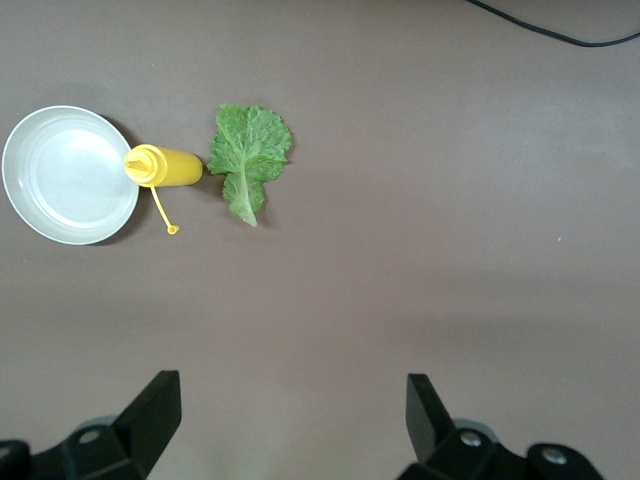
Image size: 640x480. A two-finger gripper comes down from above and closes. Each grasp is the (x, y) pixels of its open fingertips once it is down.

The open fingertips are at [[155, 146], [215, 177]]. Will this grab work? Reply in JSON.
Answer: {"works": false, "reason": "finger_hits_object"}

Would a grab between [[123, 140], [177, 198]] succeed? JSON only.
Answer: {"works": true}

